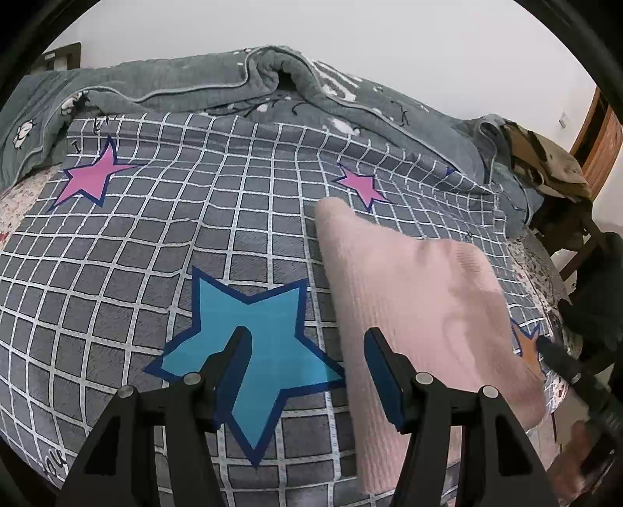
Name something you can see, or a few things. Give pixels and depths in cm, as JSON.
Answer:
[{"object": "blue star", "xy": [274, 344], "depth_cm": 18.9}, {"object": "small pink star", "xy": [360, 185], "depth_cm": 41.1}, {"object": "grey checked bedspread", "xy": [117, 250], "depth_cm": 19.3}, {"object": "rumpled grey quilt", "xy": [241, 86], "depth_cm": 33.7}, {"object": "pink knitted garment", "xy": [413, 312], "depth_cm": 17.0}]

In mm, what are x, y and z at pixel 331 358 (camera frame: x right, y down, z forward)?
(20, 74, 195)

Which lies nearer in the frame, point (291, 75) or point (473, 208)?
point (291, 75)

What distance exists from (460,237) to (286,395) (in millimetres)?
445

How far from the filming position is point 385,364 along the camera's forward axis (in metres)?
0.087

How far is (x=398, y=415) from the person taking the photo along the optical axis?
2.58 inches

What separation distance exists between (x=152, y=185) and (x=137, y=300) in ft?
0.606

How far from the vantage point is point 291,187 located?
1.130 ft

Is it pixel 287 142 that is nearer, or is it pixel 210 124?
pixel 210 124

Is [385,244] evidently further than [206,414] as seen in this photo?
Yes

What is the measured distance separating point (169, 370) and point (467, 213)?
689mm

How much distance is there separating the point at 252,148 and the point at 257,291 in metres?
0.289

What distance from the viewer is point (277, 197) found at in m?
0.323

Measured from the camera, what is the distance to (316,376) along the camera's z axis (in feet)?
0.595

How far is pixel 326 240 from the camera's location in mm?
244

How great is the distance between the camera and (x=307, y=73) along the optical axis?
343 mm

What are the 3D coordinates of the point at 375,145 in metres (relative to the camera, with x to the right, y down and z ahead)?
(0.131, -0.245, 0.410)

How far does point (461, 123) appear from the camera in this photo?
62.9cm
